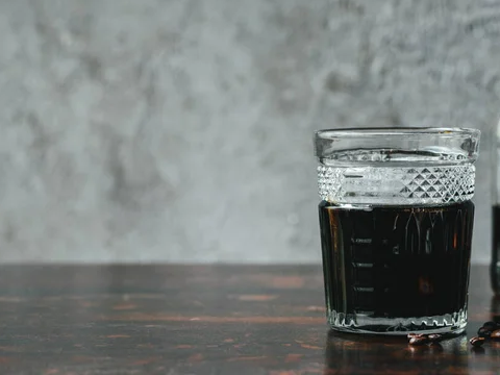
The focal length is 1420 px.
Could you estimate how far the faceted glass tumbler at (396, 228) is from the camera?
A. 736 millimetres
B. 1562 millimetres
A. 736 millimetres
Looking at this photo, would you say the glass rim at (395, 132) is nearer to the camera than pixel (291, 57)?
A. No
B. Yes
B. Yes
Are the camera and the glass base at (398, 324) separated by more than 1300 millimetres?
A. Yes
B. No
B. No
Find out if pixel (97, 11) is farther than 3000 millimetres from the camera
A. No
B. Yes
A. No
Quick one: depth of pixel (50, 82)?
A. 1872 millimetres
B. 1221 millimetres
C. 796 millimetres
B. 1221 millimetres
